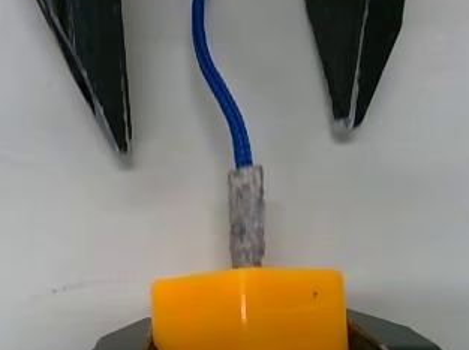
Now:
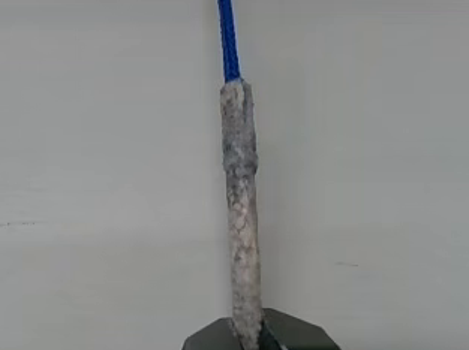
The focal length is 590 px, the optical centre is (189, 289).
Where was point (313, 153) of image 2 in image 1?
[391, 231]
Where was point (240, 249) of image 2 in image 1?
moved
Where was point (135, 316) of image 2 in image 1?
out of view
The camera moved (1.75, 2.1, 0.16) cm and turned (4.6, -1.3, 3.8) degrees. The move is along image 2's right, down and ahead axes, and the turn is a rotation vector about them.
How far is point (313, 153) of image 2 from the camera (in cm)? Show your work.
In image 1: (391, 231)
Lens distortion: small
With the camera's turn undone = (391, 231) rotated by (-4.6, 1.3, -3.8) degrees = (402, 265)
Parallax in y = 265 - 153 = 112 px
Pixels from centre = 265 - 289 = -24 px
Depth = (focal length * move down - pixels from centre * move ahead) / parallax = (590 * 2.1 - (-24) * 0.16) / 112 = (1239 - (-3.84)) / 112 = 1242.84 / 112 = 11.1 cm
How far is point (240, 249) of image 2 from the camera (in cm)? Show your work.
In image 1: it moved, so can't triangulate
Estimated depth: about 9.9 cm
